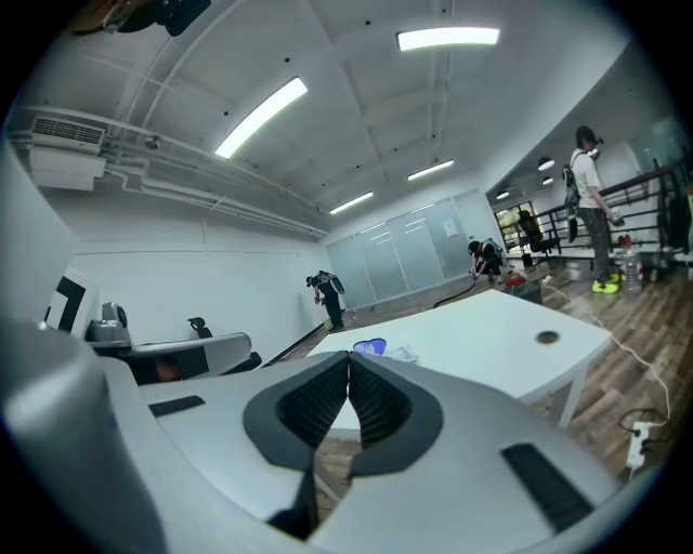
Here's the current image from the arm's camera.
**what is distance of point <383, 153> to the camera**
133.2 inches.

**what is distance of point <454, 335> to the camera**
16.9 inches.

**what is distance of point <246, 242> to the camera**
111.8 inches.

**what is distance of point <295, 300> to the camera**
141.3 inches.

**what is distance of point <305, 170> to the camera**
130.8 inches.

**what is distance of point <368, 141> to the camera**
112.2 inches.

